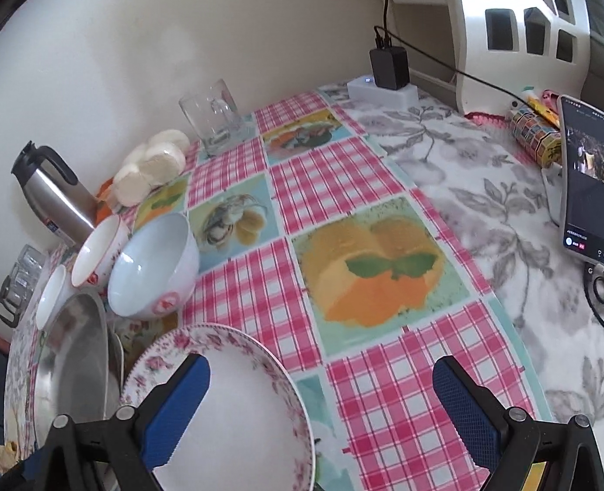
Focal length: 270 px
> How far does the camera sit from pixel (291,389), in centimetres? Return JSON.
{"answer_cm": 14.0}
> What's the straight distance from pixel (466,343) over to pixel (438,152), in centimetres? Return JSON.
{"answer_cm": 21.7}
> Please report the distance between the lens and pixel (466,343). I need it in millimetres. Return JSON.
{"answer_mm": 146}
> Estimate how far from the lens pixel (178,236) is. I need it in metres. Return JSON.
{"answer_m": 0.250}
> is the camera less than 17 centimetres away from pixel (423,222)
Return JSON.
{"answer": false}
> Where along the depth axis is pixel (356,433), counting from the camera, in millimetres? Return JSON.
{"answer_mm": 134}
